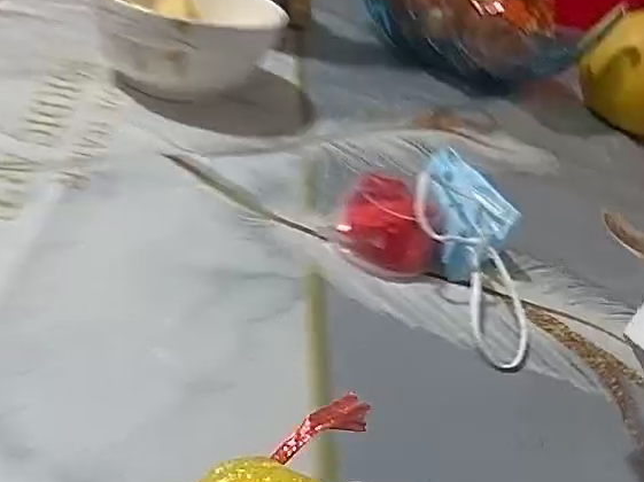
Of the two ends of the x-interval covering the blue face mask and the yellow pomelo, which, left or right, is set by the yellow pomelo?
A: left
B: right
B: right
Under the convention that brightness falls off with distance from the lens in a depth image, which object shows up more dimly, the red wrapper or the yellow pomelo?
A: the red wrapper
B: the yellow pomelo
B: the yellow pomelo
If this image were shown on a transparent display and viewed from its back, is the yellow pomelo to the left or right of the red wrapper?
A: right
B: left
B: left
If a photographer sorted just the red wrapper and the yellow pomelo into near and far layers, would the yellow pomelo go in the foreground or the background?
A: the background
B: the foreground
A: the background
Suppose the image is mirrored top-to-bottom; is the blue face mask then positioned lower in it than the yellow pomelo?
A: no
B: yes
A: no
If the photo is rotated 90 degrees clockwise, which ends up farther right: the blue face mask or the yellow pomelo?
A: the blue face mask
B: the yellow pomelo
B: the yellow pomelo
